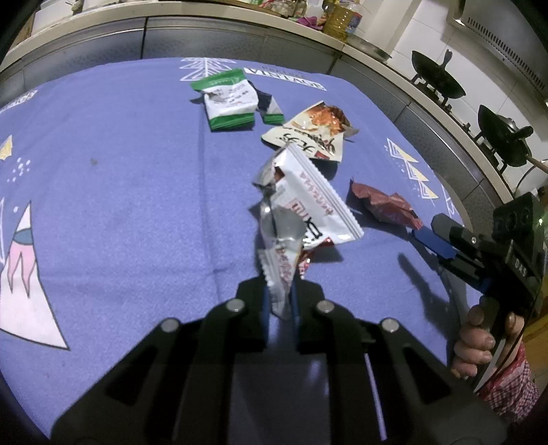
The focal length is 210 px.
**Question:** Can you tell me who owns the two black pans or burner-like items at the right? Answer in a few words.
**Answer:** Can't tell from a photo

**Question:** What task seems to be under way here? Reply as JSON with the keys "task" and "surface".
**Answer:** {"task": "picking up wrappers", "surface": "table with a blue cover"}

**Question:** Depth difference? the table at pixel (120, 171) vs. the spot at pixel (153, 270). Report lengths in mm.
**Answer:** About 23mm

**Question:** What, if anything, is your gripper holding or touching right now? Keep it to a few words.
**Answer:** A crumpled, shiny white-and-silver wrapper

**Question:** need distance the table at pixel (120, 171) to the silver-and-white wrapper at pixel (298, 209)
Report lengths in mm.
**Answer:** About 131mm

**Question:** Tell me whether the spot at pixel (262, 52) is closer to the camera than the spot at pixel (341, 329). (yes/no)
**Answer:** No

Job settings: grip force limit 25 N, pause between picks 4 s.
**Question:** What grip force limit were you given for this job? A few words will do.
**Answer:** 25 N

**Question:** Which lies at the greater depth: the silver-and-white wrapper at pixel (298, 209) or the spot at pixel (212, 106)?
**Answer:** The spot at pixel (212, 106)

